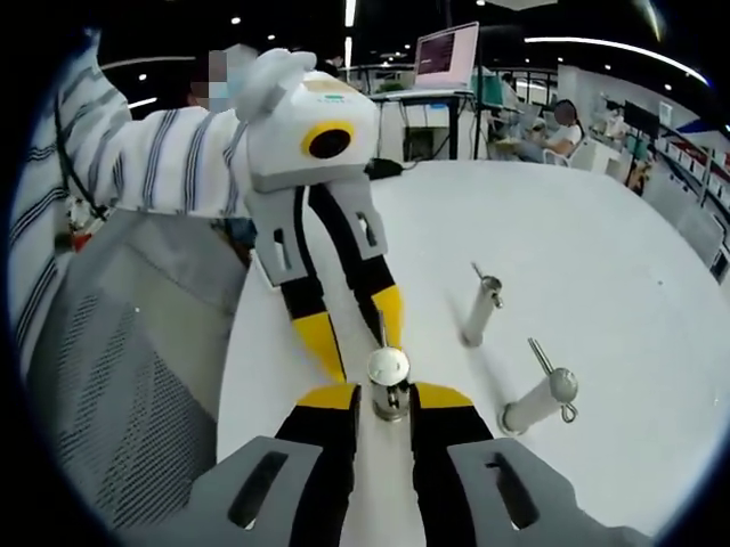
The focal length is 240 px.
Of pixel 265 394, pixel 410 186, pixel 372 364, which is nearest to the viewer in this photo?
pixel 372 364

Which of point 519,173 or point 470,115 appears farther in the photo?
point 470,115

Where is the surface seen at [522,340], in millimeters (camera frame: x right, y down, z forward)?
(118, 51, 166)

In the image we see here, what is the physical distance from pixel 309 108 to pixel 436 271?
18.6 cm

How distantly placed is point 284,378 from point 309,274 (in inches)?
3.47

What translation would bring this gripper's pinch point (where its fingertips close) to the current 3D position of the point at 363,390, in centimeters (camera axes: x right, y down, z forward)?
(-1.4, 1.6, 2.7)

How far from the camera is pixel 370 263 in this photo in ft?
0.498

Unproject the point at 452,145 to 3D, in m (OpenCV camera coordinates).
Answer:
(0.271, -0.483, 0.758)

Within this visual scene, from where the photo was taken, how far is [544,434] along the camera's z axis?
4.22 inches

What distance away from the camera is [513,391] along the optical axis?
0.450 ft

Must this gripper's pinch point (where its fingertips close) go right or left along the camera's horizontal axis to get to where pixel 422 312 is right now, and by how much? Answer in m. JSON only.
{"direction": "right", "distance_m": 0.033}

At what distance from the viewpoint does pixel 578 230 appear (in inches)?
10.88

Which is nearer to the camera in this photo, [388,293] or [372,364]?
[372,364]

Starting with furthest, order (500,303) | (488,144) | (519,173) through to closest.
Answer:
(488,144), (519,173), (500,303)

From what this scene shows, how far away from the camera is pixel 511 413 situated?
11.4 cm

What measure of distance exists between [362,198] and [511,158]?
2.225m

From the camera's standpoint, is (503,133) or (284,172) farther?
(503,133)

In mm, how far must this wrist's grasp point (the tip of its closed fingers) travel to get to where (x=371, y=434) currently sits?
38

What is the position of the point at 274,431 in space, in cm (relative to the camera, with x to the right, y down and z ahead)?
(-7.1, 10.6, 12.9)

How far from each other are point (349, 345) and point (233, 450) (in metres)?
0.126

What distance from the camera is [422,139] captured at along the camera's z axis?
195.3 centimetres

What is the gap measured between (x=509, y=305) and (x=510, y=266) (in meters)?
0.059

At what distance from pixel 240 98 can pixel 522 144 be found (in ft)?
7.476

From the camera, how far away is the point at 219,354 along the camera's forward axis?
0.184 metres

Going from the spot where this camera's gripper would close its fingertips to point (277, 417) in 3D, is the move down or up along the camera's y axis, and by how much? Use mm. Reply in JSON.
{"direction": "down", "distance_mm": 36}

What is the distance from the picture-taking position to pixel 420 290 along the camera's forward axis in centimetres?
21.7

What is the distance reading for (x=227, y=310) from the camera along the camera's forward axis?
0.715ft
